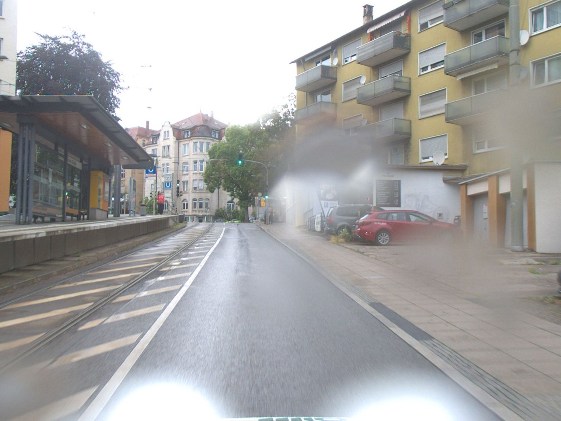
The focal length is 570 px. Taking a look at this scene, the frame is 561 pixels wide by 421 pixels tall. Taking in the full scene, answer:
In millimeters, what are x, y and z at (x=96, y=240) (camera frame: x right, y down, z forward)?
(-6296, 965, 19334)

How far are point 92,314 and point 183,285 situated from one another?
10.6ft

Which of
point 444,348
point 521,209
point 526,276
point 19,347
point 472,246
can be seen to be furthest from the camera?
point 472,246

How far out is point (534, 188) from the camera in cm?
2029

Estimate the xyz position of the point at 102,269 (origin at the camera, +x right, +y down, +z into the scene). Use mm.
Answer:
(-4104, 1306, 13019)

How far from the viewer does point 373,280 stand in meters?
12.1

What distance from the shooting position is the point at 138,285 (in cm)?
1058

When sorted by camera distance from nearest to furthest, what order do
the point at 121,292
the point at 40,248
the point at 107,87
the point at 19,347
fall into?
the point at 19,347
the point at 121,292
the point at 40,248
the point at 107,87

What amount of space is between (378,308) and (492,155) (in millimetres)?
26125

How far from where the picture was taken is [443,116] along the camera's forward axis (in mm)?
35517

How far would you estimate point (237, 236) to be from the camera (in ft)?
96.3

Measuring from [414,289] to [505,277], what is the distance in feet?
8.37

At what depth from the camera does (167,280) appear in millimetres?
11505

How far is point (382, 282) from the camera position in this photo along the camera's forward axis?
38.6ft

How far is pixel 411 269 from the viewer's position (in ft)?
46.1

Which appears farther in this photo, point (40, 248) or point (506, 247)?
point (506, 247)

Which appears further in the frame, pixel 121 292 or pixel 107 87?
pixel 107 87

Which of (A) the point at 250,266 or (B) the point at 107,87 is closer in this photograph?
(A) the point at 250,266

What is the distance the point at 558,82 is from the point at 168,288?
25927 mm

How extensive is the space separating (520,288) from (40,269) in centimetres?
967

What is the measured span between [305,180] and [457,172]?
16.1 meters

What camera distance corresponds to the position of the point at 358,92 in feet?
132

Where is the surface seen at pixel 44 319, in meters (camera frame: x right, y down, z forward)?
(-3.07, 1.34, 7.33)
